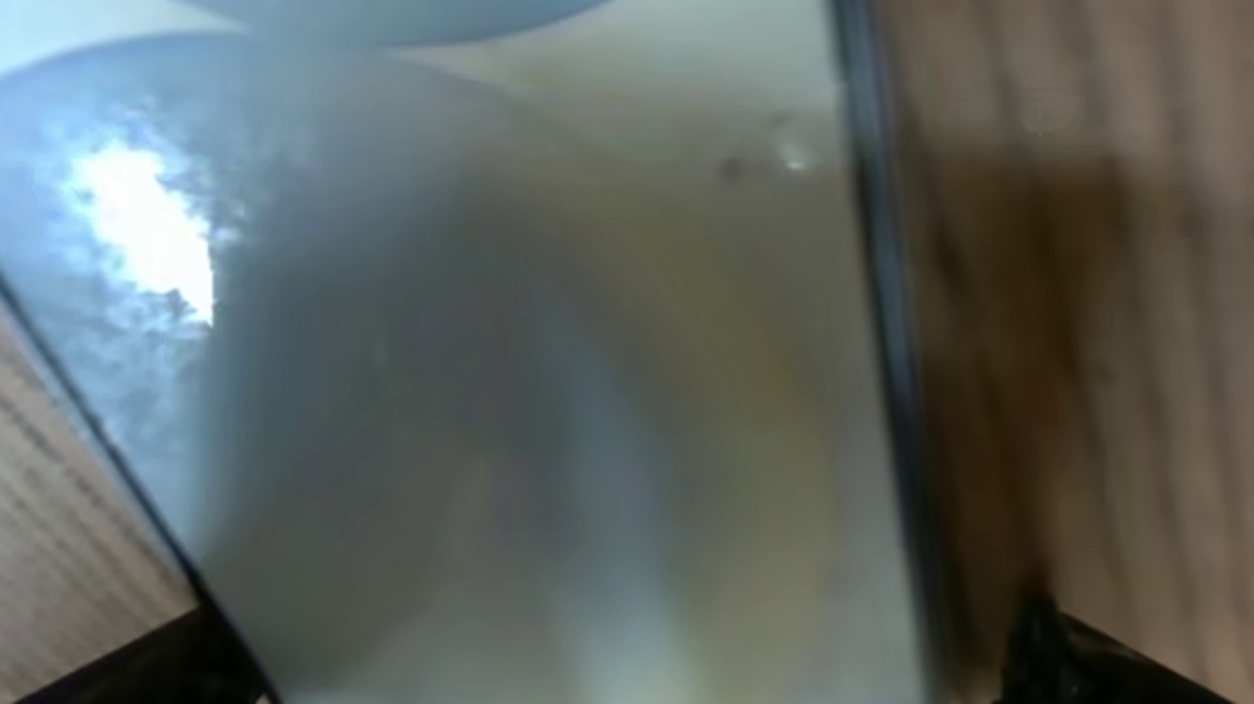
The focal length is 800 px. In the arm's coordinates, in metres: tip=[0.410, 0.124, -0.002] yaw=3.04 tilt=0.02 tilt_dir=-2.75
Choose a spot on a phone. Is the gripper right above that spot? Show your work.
Phone: at (416, 194)
Spot straight below the gripper: (630, 646)
Offset right in the image: about -0.020 m
Offset up in the image: about 0.054 m
Image right, in the arm's axes = (cos(yaw), sin(yaw)) = (cos(3.04), sin(3.04)) = (-0.995, 0.101)
Image up, in the arm's axes = (-sin(yaw), cos(yaw)) = (-0.101, -0.995)
Move = offset right * image right + offset up * image up = -0.020 * (-0.995, 0.101) + 0.054 * (-0.101, -0.995) = (0.014, -0.056) m
Goal = tip + move = (0.410, 0.124) + (0.014, -0.056) = (0.424, 0.068) m
Length of the move = sqrt(0.014^2 + (-0.056)^2) = 0.058 m
Lined up (within 0.02 m)? 0.058 >= 0.02, so no
